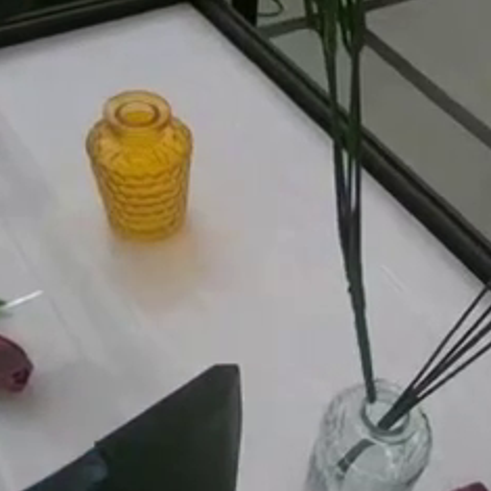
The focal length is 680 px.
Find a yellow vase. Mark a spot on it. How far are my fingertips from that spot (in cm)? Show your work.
Where the fingertips would meet: pixel (380, 389), depth ≈ 10.9 cm
Yellow vase: pixel (138, 164), depth ≈ 45.9 cm
Ahead = object depth - fingertip depth = 45.9 - 10.9 = 35.0 cm
Right of the fingertips ≈ -13.0 cm
Down from the fingertips ≈ -9.4 cm
Distance = √(ahead² + right² + down²) = √(35.0² + (-13.0)² + (-9.4)²) = 38.5 cm
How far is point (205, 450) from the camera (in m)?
0.080
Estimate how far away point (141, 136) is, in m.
0.456
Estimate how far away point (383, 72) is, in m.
2.173
